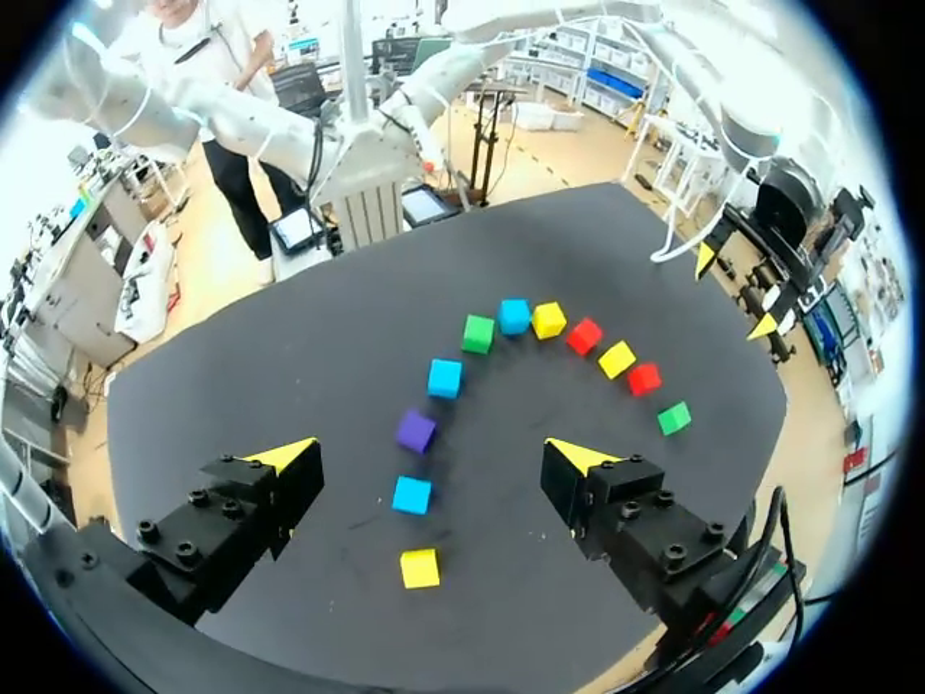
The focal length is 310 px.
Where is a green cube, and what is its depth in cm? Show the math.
Pixel: (480, 328)
Endpoints: (475, 351), (481, 317)
Apparent span = sqrt((481 - 475)^2 + (351 - 317)^2) = 35 px
Physical span ≈ 3.9 cm
Depth = focal length * physical span / apparent span = 310 * 3.9 / 35 = 34.5 cm
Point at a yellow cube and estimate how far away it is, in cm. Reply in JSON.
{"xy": [419, 563], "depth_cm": 21.2}
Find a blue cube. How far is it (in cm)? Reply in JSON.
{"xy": [412, 492], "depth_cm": 24.6}
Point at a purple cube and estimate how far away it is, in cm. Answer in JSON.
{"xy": [415, 430], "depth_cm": 27.5}
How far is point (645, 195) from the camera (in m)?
1.974
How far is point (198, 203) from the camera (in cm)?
180.7
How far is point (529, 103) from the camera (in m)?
2.299
